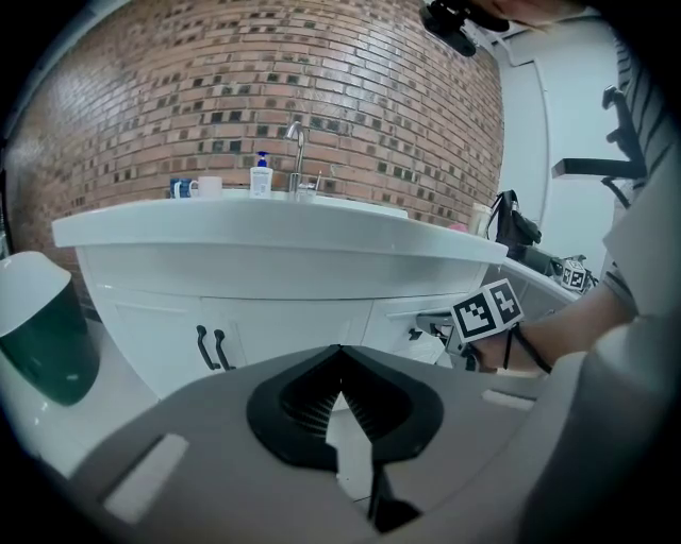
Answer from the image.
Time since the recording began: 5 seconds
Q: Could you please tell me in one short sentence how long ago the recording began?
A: The recording began 5 seconds ago.
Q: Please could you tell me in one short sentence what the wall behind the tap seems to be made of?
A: The wall seems to be made of bricks.
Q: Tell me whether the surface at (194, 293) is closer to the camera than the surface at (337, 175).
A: yes
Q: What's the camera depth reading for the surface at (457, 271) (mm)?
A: ~302 millimeters
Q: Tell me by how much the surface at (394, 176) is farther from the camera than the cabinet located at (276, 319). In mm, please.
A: ~419 millimeters
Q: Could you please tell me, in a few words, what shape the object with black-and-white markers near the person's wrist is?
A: Roughly a cube
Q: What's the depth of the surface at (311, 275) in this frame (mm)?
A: ~222 millimeters
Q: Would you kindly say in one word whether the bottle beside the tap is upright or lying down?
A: Upright
